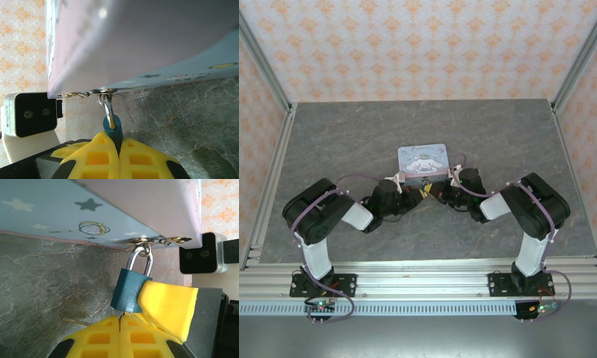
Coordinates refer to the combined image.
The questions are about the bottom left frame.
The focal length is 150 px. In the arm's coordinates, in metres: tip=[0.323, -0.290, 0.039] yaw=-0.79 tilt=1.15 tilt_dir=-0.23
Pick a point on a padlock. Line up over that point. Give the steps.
Padlock: at (130, 291)
Going straight down, the gripper lands at: (85, 317)
Offset right in the image ≈ -0.004 m
Offset up in the image ≈ 0.020 m
Image right, in the arm's axes = (cos(yaw), sin(yaw)) = (cos(-0.79), sin(-0.79)) = (0.704, -0.710)
Image up, in the arm's axes = (-sin(yaw), cos(yaw)) = (0.710, 0.704)
Move = offset right · image right + offset up · image up = -0.004 · (0.704, -0.710) + 0.020 · (0.710, 0.704) = (0.011, 0.017) m
Goal = tip + move = (0.323, -0.290) + (0.011, 0.017) = (0.334, -0.273) m
Distance to move = √(0.011² + 0.017²) = 0.02025 m
Lined up before moving (within 0.02 m)? 0.02025 ≥ 0.02, so no
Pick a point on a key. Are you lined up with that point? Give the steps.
Key: at (128, 314)
Going straight down, the gripper lands at: (85, 317)
Offset right in the image ≈ -0.001 m
Offset up in the image ≈ 0.006 m
Image right, in the arm's axes = (cos(yaw), sin(yaw)) = (cos(-0.79), sin(-0.79)) = (0.704, -0.710)
Image up, in the arm's axes = (-sin(yaw), cos(yaw)) = (0.710, 0.704)
Move = offset right · image right + offset up · image up = -0.001 · (0.704, -0.710) + 0.006 · (0.710, 0.704) = (0.004, 0.005) m
Goal = tip + move = (0.323, -0.290) + (0.004, 0.005) = (0.327, -0.285) m
Distance to move = √(0.004² + 0.005²) = 0.006 m
Lined up (within 0.02 m)? 0.006 < 0.02, so yes
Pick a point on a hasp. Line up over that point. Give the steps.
Hasp: at (140, 241)
Going straight down, the gripper lands at: (85, 317)
Offset right in the image ≈ -0.008 m (measured in the arm's xy plane; from this camera angle, the point appears right of the landing spot)
Offset up in the image ≈ 0.049 m
Image right, in the arm's axes = (cos(yaw), sin(yaw)) = (cos(-0.79), sin(-0.79)) = (0.704, -0.710)
Image up, in the arm's axes = (-sin(yaw), cos(yaw)) = (0.710, 0.704)
Move = offset right · image right + offset up · image up = -0.008 · (0.704, -0.710) + 0.049 · (0.710, 0.704) = (0.029, 0.040) m
Goal = tip + move = (0.323, -0.290) + (0.029, 0.040) = (0.352, -0.250) m
Distance to move = √(0.029² + 0.040²) = 0.049 m
Lined up before moving (within 0.02 m)? 0.049 ≥ 0.02, so no
